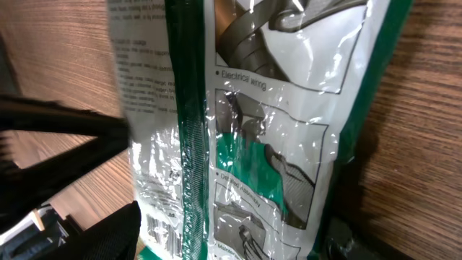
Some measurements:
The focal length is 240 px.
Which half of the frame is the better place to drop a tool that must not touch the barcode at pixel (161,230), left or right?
right
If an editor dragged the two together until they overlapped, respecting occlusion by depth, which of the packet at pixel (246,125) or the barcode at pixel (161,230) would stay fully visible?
the packet
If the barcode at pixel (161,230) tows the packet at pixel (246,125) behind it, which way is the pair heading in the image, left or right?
left
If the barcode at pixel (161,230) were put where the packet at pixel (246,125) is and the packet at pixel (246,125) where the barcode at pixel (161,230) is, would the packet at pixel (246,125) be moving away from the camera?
yes
